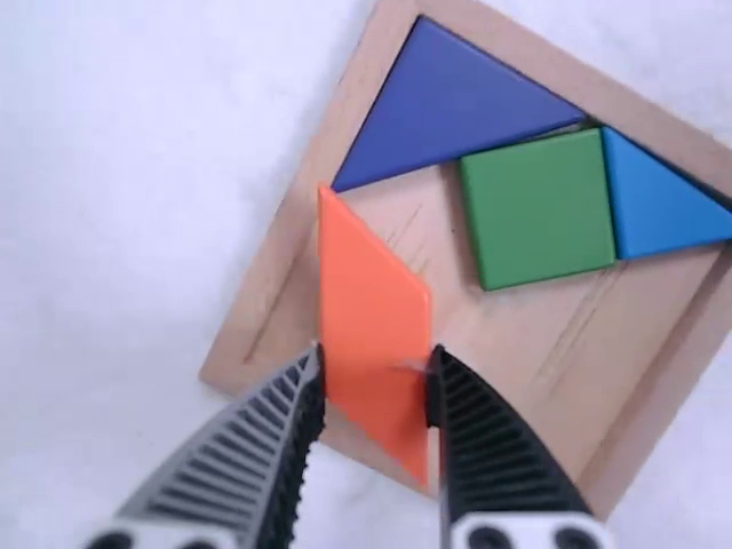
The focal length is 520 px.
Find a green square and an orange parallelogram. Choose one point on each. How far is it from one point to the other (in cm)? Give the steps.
Green square: at (538, 205), depth: about 13.7 cm
Orange parallelogram: at (374, 303), depth: about 11.8 cm
Gap in the image plane: about 5.0 cm
Depth gap = 13.7 - 11.8 = 1.9 cm
Total distance = sqrt(gap in the image plane^2 + depth gap^2) = sqrt(5.0^2 + 1.9^2) = 5.3 cm
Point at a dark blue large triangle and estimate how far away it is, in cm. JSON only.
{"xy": [451, 102], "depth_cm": 13.4}
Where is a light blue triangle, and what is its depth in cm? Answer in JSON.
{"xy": [661, 214], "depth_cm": 13.7}
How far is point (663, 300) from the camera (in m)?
0.145
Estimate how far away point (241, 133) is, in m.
0.145
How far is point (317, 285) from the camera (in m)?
0.148
